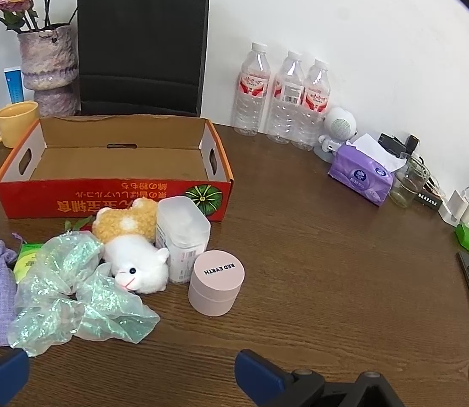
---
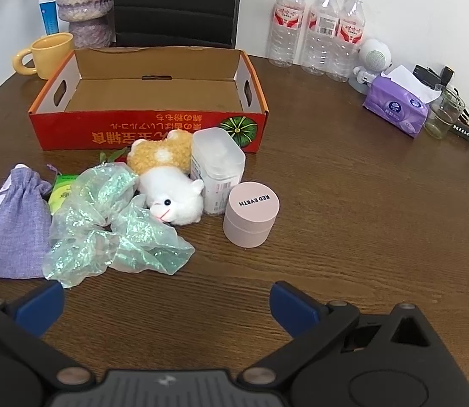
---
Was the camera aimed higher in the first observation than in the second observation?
yes
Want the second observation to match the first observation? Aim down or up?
up
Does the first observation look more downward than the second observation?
no
